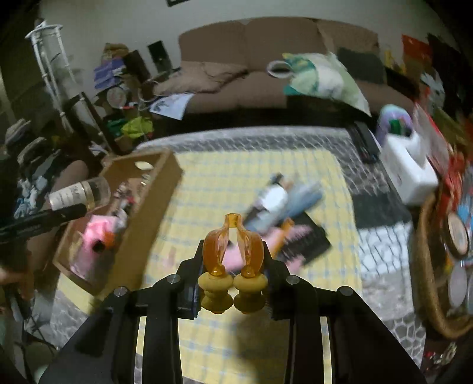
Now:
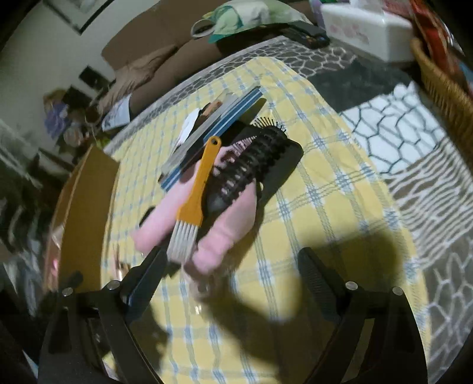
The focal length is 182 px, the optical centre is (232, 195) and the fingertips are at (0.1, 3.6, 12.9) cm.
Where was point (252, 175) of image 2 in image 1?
[302, 251]
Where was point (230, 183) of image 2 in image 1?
[289, 250]
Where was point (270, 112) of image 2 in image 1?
[322, 214]
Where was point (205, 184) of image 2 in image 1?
[278, 246]
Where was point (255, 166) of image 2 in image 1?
[305, 247]
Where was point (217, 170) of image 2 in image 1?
[287, 241]
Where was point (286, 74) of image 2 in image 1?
[339, 182]
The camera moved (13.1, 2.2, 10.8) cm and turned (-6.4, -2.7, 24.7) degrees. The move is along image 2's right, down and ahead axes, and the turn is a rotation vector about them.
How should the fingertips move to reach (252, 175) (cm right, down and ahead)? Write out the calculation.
In image 1: (302, 251)
Lens distortion: too large to triangulate
Depth by eye ≈ 16.4 cm
Right of the camera = (x - centre x) × depth / focal length = (252 - 232) × 16.4 / 182 = 1.8 cm
Down from the camera = (y - centre y) × depth / focal length = (175 - 195) × 16.4 / 182 = -1.8 cm
From the fingertips = (right, down, depth) - fingertips = (1.8, -1.8, 16.4) - (0.1, 3.6, 12.9) = (1.7, -5.4, 3.5) cm
If I closed now, would that point be between the fingertips? no
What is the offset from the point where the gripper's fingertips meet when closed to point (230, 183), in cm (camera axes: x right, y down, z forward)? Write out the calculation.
In image 1: (289, 250)
Lens distortion: too large to triangulate
Depth by eye ≈ 16.4 cm
Right of the camera = (x - centre x) × depth / focal length = (230 - 232) × 16.4 / 182 = -0.2 cm
Down from the camera = (y - centre y) × depth / focal length = (183 - 195) × 16.4 / 182 = -1.1 cm
From the fingertips = (right, down, depth) - fingertips = (-0.2, -1.1, 16.4) - (0.1, 3.6, 12.9) = (-0.3, -4.7, 3.5) cm
If I closed now, would that point be between the fingertips? no
